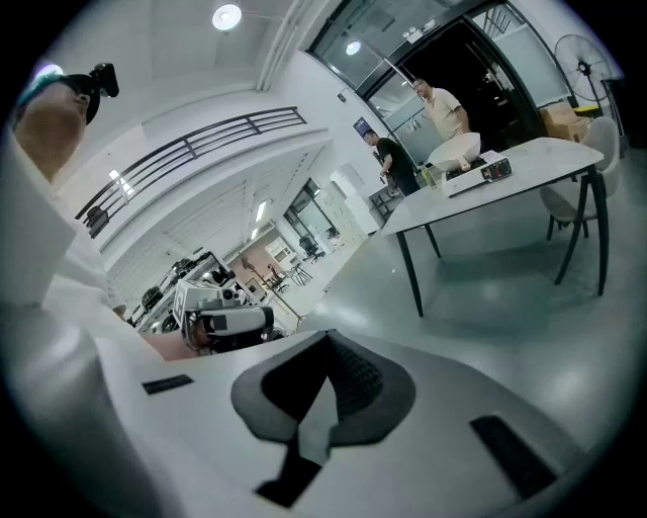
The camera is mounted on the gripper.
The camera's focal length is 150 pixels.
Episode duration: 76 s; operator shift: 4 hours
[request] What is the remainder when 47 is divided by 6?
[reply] The remainder is 5.
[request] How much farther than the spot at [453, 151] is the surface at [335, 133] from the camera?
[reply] 218 cm
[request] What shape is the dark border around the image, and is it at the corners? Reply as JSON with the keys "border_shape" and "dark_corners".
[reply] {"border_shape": "round", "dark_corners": true}
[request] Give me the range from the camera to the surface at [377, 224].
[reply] 355 cm
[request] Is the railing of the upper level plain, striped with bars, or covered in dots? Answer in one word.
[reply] Striped
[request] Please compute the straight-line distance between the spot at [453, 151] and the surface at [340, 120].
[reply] 298 cm
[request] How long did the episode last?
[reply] 76 seconds
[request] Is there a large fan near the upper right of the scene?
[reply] Yes, a large round fan stands near the upper right.
